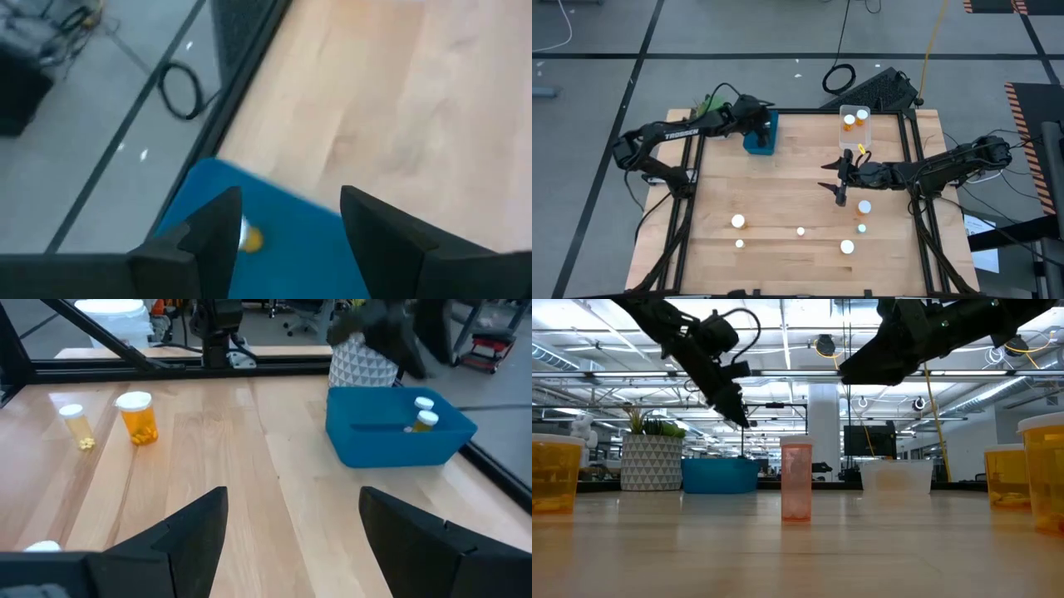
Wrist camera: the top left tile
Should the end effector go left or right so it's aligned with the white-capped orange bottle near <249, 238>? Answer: I'd say left.
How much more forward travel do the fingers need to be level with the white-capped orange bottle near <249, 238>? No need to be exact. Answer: 0.07 m ahead.
